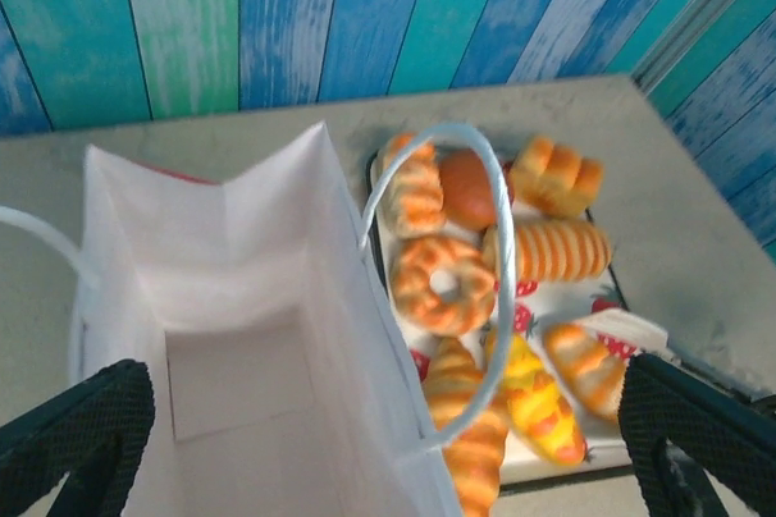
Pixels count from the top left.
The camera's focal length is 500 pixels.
Would reaching the bag at (236, 286) require the gripper fingertips to move farther than 0.12 m in a straight line? Return JSON.
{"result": true}
Could you check if the bag at (236, 286) is to the left or right of the round orange-brown bun at (464, 181) in this image? Return JSON.
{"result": "left"}
To reach the round orange-brown bun at (464, 181), which vertical direction in the picture must the bag at (236, 286) travel? Return JSON.
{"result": "up"}
Moving the gripper 0.3 m ahead, are its fingertips carried past the round orange-brown bun at (464, 181)? Return JSON.
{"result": false}
